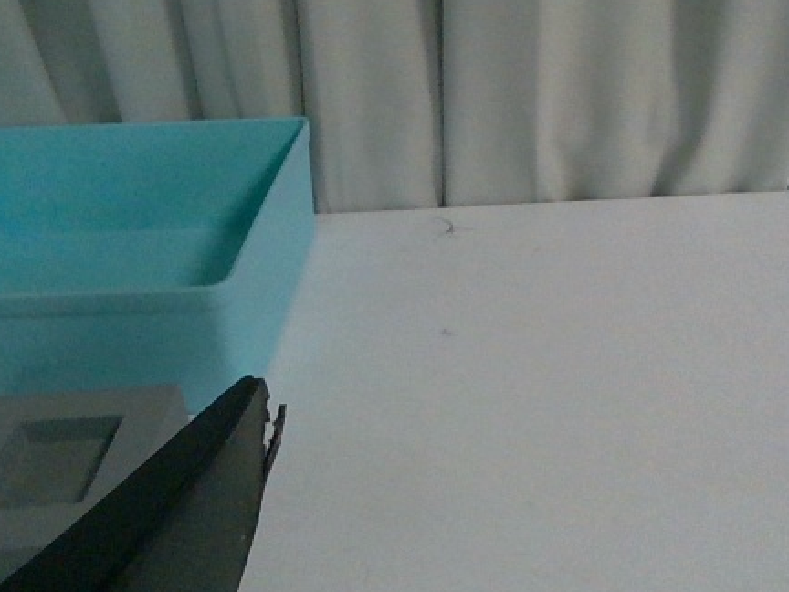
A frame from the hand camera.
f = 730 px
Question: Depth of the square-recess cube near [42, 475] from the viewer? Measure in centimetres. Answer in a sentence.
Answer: The camera's distance to the square-recess cube near [42, 475] comes out to 34.2 cm.

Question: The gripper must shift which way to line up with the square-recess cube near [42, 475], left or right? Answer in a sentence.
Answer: With respect to the fingers, the square-recess cube near [42, 475] is located on the left.

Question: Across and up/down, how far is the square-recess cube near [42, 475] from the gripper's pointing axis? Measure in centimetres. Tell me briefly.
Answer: Shift 21.3 cm to the left and 20.7 cm down.

